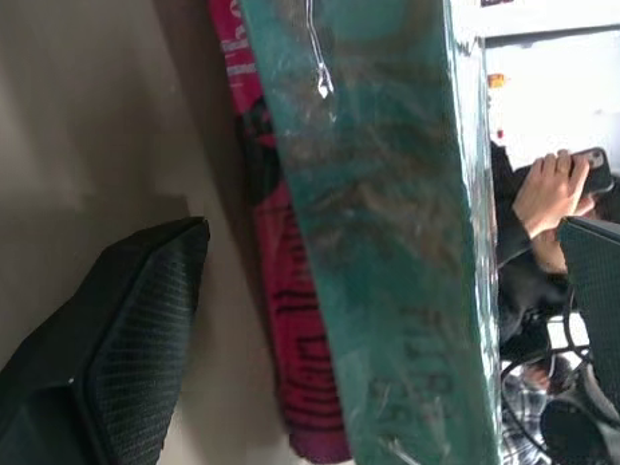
[request] Which has the lower depth value, the surface at (431, 215) or the surface at (252, 460)?
[reply] Pretty sure it's the surface at (431, 215).
[request] distance from camera to the surface at (176, 94)? I need it in cm. No need to be exact.
[reply] That's 9 centimetres.
[request] Checking: how far is the surface at (363, 207) from my camera right now? I need it in cm. No need to be exact.
[reply] The depth is 8 centimetres.
[request] distance from camera to the surface at (304, 125)? I need it in cm. No need to be exact.
[reply] 8 centimetres or so.
[request] depth from camera for the surface at (30, 180)
I need it in cm. No need to be exact.
[reply] 7 centimetres or so.
[request] depth of the surface at (327, 290)
I need it in cm. No need to be exact.
[reply] The surface at (327, 290) sits about 9 centimetres away.
